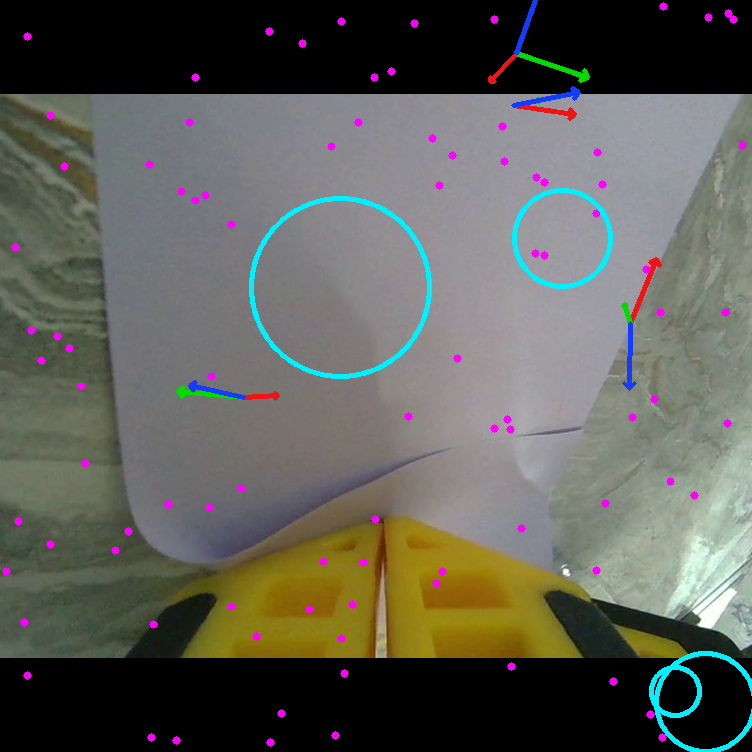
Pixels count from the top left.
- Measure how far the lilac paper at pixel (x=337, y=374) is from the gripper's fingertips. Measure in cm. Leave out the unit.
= 4.1
